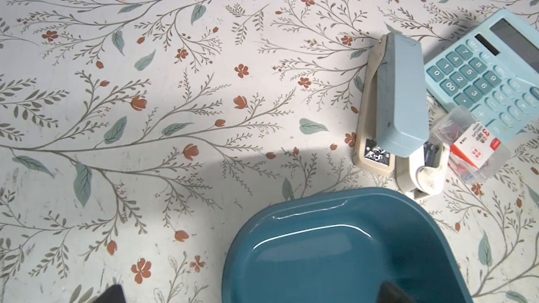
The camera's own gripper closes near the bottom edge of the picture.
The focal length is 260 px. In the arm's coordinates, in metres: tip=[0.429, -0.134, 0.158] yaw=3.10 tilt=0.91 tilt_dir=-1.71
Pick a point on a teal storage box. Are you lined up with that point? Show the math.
Teal storage box: pixel (321, 299)
Where the gripper would land if lowered vertically: (233, 289)
Error right in the picture ≈ 0.078 m
Error up in the picture ≈ -0.010 m
Picture right, in the arm's axes = (cos(yaw), sin(yaw)) = (cos(3.10), sin(3.10)) = (-0.999, 0.042)
Picture up, in the arm's axes = (-sin(yaw), cos(yaw)) = (-0.042, -0.999)
Move = error right × picture right + error up × picture up = 0.078 × (-0.999, 0.042) + (-0.010) × (-0.042, -0.999) = (-0.078, 0.013) m
New position = tip + move = (0.429, -0.134) + (-0.078, 0.013) = (0.351, -0.121) m
Distance to move = √((-0.078)² + 0.013²) = 0.079 m
Lined up (within 0.02 m)? 0.079 ≥ 0.02, so no
